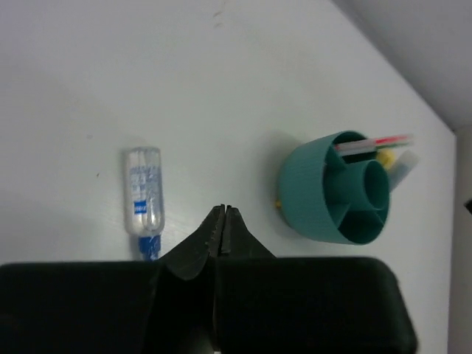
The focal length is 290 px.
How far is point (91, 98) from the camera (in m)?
0.295
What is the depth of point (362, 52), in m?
0.592
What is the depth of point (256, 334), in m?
0.029
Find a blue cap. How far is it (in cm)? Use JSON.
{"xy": [150, 246], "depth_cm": 28.6}
